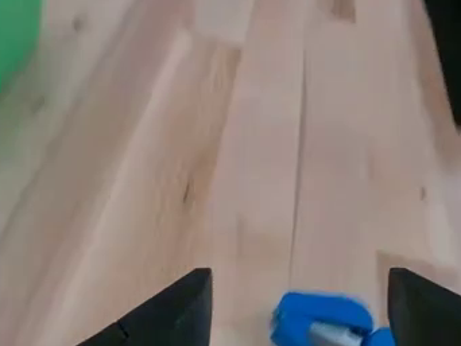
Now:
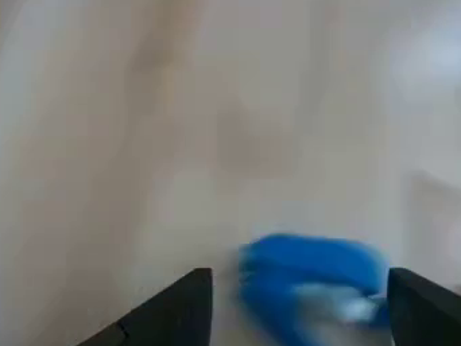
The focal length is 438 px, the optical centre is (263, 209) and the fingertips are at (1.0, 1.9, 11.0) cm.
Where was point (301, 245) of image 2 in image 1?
[309, 298]
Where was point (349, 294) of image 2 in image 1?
[346, 332]
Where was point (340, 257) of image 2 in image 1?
[336, 306]
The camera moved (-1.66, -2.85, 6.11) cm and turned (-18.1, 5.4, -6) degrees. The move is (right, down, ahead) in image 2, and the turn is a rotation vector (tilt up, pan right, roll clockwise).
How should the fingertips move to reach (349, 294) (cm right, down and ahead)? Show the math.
Same point in image 1: (346, 332)
Lens distortion: small
Without the rotation = (346, 332) rotated by (18.1, -5.4, 6) degrees = (296, 195)
Disparity in y = 195 − 294 = -99 px
Pixels from centre = 195 − 209 = -14 px
Depth = (focal length × move down − pixels from centre × move ahead) ÷ disparity = (438 × (-2.85) − (-14) × 6.11) ÷ (-99) = (-1248.3 − (-85.54)) ÷ (-99) = -1162.76 ÷ (-99) = 11.7 cm
Right of the camera = (x − centre x) × depth ÷ focal length = (349 − 263) × 11.7 ÷ 438 = 2.3 cm
Down from the camera = (y − centre y) × depth ÷ focal length = (294 − 209) × 11.7 ÷ 438 = 2.3 cm
From the fingertips = (right, down, depth) − fingertips = (2.3, 2.3, 11.7) − (1.0, 1.9, 11.0) = (1.3, 0.4, 0.7) cm
Between the fingers? maybe
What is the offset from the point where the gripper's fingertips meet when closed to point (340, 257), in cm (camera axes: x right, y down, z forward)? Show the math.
Same point in image 1: (336, 306)
Lens distortion: small
Without the rotation = (336, 306) rotated by (18.1, -5.4, 6) degrees = (290, 171)
Disparity in y = 171 − 257 = -86 px
Pixels from centre = 171 − 209 = -38 px
Depth = (focal length × move down − pixels from centre × move ahead) ÷ disparity = (438 × (-2.85) − (-38) × 6.11) ÷ (-86) = (-1248.3 − (-232.18)) ÷ (-86) = -1016.12 ÷ (-86) = 11.8 cm
Right of the camera = (x − centre x) × depth ÷ focal length = (340 − 263) × 11.8 ÷ 438 = 2.1 cm
Down from the camera = (y − centre y) × depth ÷ focal length = (257 − 209) × 11.8 ÷ 438 = 1.3 cm
From the fingertips = (right, down, depth) − fingertips = (2.1, 1.3, 11.8) − (1.0, 1.9, 11.0) = (1.1, -0.6, 0.8) cm
Between the fingers? maybe
